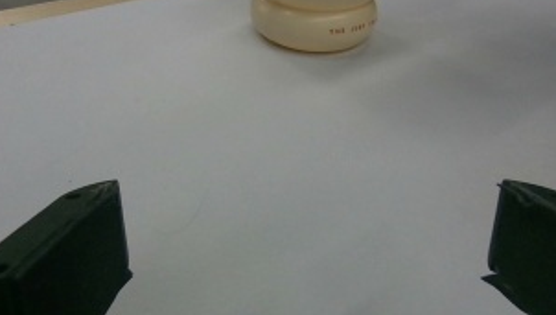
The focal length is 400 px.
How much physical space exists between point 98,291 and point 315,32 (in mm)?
261

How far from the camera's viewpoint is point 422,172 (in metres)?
0.223

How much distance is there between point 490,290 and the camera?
167 mm

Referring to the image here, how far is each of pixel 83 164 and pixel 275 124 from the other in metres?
0.111

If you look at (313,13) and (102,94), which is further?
(313,13)

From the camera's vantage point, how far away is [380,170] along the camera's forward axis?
0.222 meters

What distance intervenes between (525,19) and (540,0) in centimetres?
6.6

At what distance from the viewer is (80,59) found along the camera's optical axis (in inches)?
11.59

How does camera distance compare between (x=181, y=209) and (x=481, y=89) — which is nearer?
(x=181, y=209)

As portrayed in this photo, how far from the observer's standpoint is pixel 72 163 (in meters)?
0.210

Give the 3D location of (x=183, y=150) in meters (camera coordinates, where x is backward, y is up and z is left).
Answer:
(-0.224, 0.004, 0.053)

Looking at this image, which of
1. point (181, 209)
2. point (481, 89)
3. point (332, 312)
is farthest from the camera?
point (481, 89)

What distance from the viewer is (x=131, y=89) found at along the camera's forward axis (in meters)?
0.269

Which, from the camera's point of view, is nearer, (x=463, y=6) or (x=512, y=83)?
(x=512, y=83)

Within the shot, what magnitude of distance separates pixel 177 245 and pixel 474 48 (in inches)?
11.97

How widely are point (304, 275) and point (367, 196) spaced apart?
0.059 m

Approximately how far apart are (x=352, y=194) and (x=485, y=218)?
6.6cm

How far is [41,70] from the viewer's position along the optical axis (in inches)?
10.99

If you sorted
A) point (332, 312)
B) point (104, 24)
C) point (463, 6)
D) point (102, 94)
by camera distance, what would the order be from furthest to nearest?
point (463, 6)
point (104, 24)
point (102, 94)
point (332, 312)

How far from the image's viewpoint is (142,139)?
22.9 centimetres

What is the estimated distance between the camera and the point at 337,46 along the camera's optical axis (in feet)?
1.017

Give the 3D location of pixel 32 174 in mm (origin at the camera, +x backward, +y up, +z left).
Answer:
(-202, -8, 125)

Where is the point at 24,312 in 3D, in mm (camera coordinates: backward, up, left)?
(-59, -23, 38)
